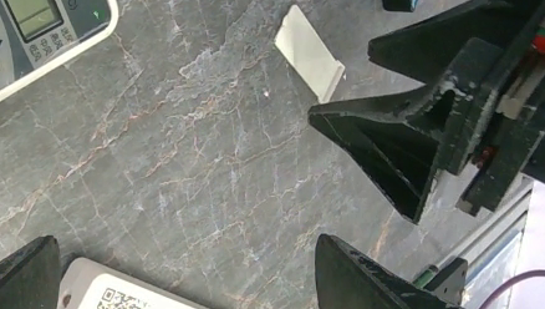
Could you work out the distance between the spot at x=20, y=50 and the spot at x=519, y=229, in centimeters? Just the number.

71.5

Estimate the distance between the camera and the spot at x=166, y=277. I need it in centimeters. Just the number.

25.9

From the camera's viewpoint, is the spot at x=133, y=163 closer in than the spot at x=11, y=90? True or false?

false

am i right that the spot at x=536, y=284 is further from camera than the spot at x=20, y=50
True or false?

true

